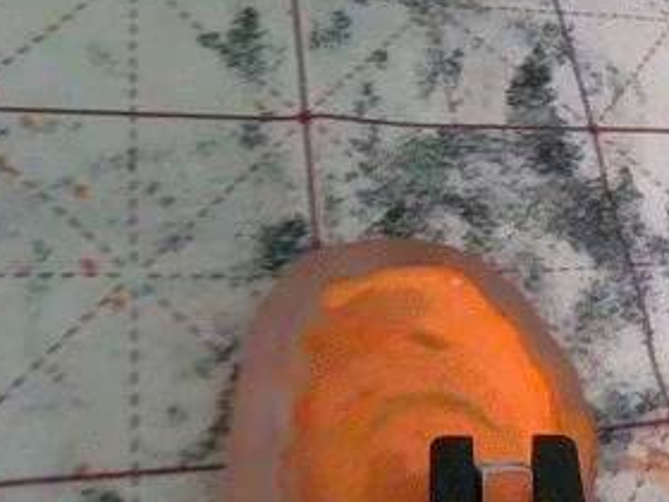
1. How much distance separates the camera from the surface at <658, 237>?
About 0.294 meters
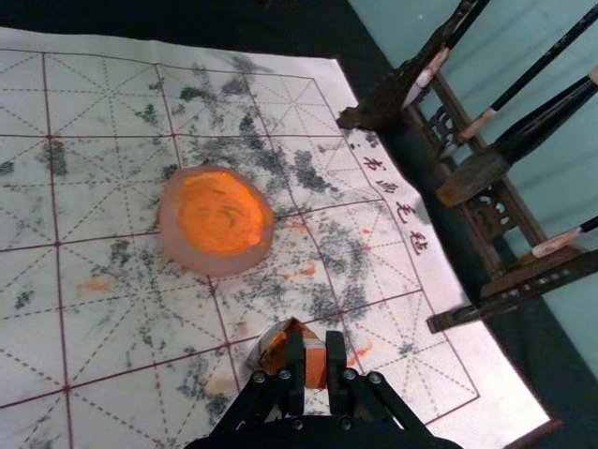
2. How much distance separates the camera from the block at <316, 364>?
About 0.148 meters
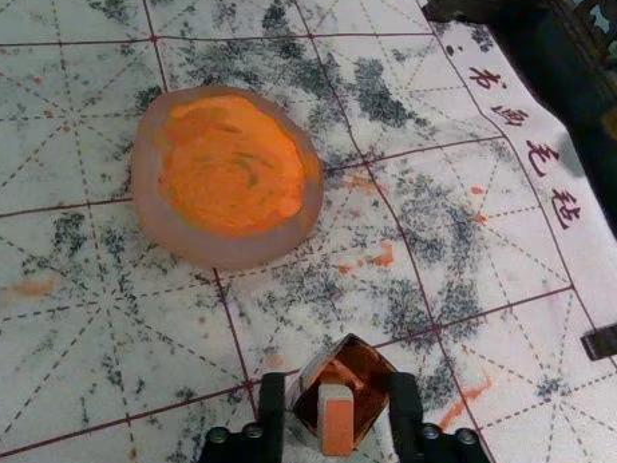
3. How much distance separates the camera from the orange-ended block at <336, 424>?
About 0.149 meters
